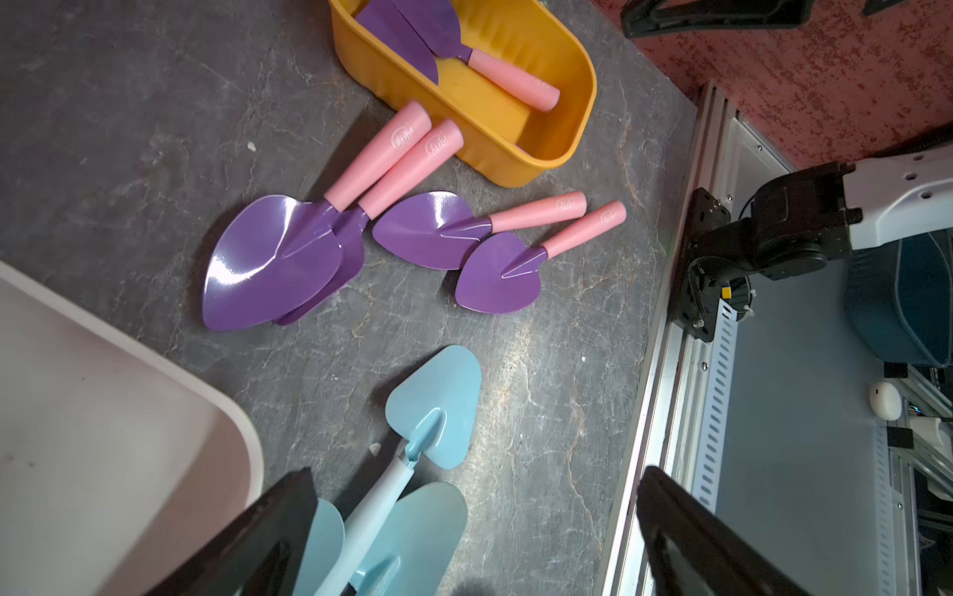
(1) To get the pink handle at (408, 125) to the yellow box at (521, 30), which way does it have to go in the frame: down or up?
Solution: up
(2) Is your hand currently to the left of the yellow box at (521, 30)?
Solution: yes
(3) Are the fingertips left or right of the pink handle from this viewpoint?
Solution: right
